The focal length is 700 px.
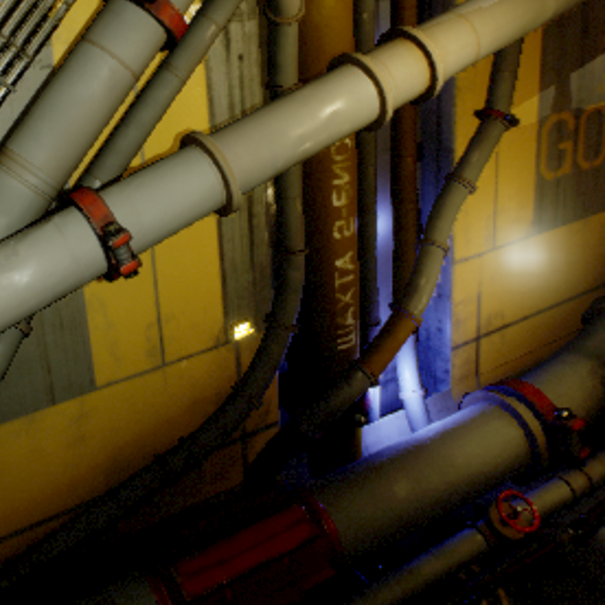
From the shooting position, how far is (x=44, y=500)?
6067 mm

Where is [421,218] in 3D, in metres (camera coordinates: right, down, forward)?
(1.30, -1.02, 8.47)

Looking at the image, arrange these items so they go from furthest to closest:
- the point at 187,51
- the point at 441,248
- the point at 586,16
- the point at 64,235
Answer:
the point at 586,16
the point at 441,248
the point at 187,51
the point at 64,235

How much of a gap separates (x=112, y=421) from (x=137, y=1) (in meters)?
3.65

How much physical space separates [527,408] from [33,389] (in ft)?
16.4

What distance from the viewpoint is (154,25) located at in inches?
174

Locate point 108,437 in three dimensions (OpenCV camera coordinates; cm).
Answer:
(-173, 117, 625)

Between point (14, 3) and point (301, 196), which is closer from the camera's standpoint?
point (14, 3)

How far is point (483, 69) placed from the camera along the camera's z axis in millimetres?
7663

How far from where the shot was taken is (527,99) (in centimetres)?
825

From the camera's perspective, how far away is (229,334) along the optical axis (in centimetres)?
672

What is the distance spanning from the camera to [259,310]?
22.5 feet

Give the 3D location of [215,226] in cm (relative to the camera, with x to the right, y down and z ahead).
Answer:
(-79, -68, 621)

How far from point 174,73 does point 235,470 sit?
4.07 m

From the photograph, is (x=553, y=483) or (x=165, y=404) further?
(x=553, y=483)

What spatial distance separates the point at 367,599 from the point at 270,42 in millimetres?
4616

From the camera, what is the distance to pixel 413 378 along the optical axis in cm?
851

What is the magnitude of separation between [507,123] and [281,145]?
3483mm

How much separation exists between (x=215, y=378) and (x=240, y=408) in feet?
1.17

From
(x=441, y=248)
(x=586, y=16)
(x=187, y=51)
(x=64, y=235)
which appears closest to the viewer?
(x=64, y=235)

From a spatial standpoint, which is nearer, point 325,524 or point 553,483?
point 325,524

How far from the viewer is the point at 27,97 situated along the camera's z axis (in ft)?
15.6

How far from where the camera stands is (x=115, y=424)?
625cm
